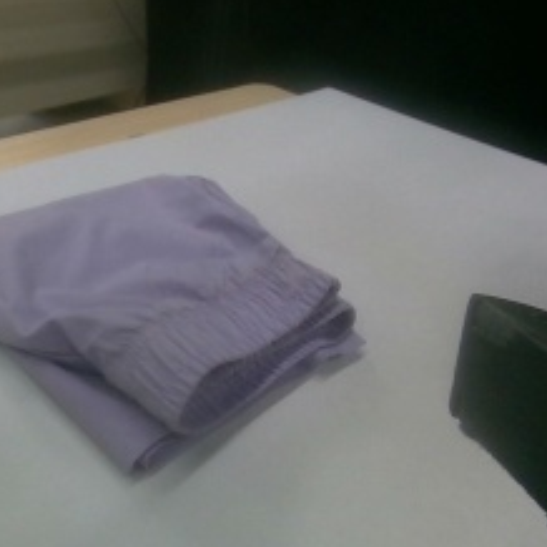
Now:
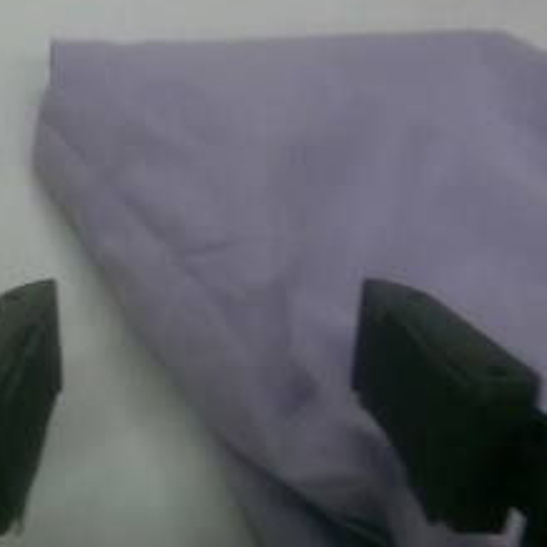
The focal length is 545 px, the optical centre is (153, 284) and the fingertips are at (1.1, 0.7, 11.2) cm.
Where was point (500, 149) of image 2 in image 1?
[154, 218]
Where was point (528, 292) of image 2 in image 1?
[170, 264]
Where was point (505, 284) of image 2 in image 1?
[157, 264]
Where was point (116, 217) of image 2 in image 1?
out of view
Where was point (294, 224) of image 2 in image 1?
[35, 259]
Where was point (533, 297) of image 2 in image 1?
[173, 265]
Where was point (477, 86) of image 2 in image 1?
[144, 198]
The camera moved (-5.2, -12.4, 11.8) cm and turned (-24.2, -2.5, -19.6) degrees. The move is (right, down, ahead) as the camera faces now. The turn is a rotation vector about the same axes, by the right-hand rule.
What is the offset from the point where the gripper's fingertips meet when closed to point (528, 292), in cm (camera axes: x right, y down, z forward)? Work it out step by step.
Same point in image 1: (170, 264)
Lens distortion: small
With the camera's turn undone = (170, 264) rotated by (24.2, 2.5, 19.6) degrees = (246, 32)
Parallax in x = 246 − 528 = -282 px
Pixels from centre = 246 − 153 = 93 px
Depth = (focal length × move right − pixels from centre × move ahead) / parallax = (545 × (-5.2) − 93 × 11.8) / (-282) = (-2834 − 1097.4) / (-282) = -3931.4 / (-282) = 13.9 cm
Right of the camera = (x − centre x) × depth / focal length = (528 − 153) × 13.9 / 545 = 9.6 cm
Down from the camera = (y − centre y) × depth / focal length = (292 − 284) × 13.9 / 545 = 0.2 cm
Offset = (right, down, depth) − fingertips = (9.6, 0.2, 13.9) − (1.1, 0.7, 11.2) = (8.5, -0.5, 2.7) cm
Would closing now pinch that exact spot? no
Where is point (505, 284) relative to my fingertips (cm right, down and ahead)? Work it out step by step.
Same point in image 1: (157, 264)
Lens distortion: small
With the camera's turn undone = (157, 264) rotated by (24.2, 2.5, 19.6) degrees = (232, 27)
Parallax in x = 232 − 505 = -273 px
Pixels from centre = 232 − 153 = 79 px
Depth = (focal length × move right − pixels from centre × move ahead) / parallax = (545 × (-5.2) − 79 × 11.8) / (-273) = (-2834 − 932.2) / (-273) = -3766.2 / (-273) = 13.8 cm
Right of the camera = (x − centre x) × depth / focal length = (505 − 153) × 13.8 / 545 = 8.9 cm
Down from the camera = (y − centre y) × depth / focal length = (284 − 284) × 13.8 / 545 = 0.0 cm
Offset = (right, down, depth) − fingertips = (8.9, 0.0, 13.8) − (1.1, 0.7, 11.2) = (7.8, -0.7, 2.6) cm
Would closing now pinch that exact spot? no
